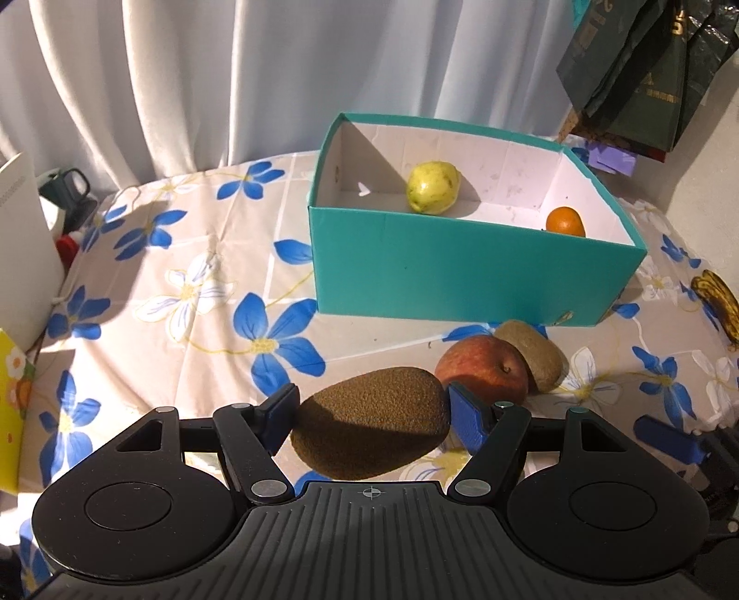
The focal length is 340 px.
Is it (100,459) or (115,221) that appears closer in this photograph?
(100,459)

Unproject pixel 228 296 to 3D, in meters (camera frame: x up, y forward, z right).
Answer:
(0.008, 0.307, -0.133)

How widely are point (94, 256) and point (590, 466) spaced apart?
0.500 meters

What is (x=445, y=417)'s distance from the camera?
128mm

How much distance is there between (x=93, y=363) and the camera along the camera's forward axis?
0.803 ft

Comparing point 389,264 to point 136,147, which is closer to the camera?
point 389,264

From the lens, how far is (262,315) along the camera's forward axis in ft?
0.967

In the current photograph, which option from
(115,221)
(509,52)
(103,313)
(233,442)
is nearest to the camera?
(233,442)

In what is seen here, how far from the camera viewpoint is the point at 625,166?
0.409 meters

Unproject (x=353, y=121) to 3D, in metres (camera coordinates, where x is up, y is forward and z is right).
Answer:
(0.209, 0.354, -0.018)

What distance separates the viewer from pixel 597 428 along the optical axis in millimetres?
76

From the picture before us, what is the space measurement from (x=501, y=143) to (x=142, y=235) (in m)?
0.461

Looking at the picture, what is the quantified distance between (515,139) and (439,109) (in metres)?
0.225

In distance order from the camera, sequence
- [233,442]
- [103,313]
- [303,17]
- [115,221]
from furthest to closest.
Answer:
[115,221], [303,17], [103,313], [233,442]

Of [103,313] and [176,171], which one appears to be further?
[176,171]

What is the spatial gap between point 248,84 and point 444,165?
0.285 metres

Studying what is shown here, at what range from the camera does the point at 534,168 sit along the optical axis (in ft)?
1.264

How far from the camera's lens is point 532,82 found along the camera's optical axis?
49.3 centimetres

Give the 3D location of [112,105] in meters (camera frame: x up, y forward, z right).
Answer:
(0.288, 0.331, -0.373)

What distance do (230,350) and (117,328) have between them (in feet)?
0.440

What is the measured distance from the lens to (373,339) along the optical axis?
0.285 m

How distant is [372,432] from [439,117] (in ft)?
1.893

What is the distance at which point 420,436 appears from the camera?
0.125 meters
